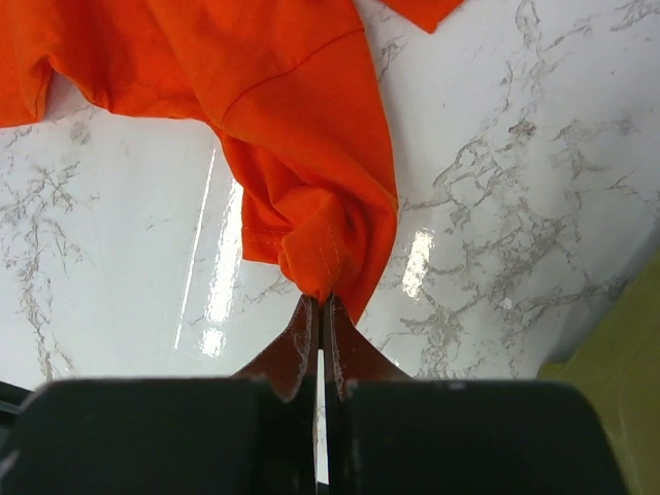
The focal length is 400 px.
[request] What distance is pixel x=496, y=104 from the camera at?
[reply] 207 millimetres
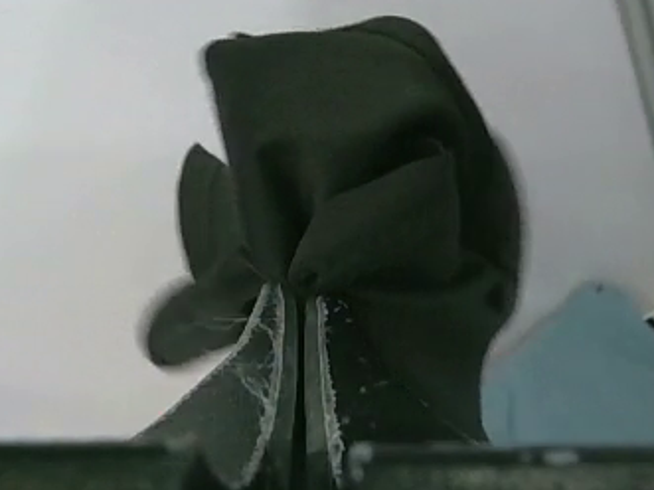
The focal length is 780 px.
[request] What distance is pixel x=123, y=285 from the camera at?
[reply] 767 millimetres
